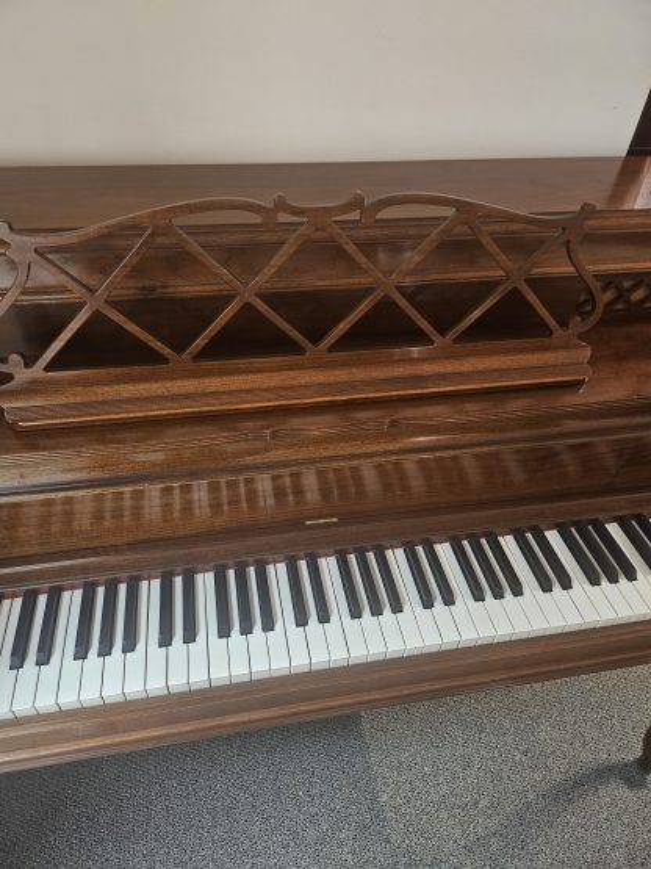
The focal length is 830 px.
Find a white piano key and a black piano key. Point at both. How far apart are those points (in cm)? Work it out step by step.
White piano key: at (55, 661), depth ≈ 87.1 cm
Black piano key: at (47, 627), depth ≈ 87.9 cm
Difference in the image plane ≈ 3.6 cm
Depth difference = 87.9 − 87.1 = 0.8 cm
Total distance = √(difference in the image plane² + depth difference²) = √(3.6² + 0.8²) = 3.7 cm
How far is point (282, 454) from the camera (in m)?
0.899
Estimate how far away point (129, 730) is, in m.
0.882
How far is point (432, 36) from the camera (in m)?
1.039
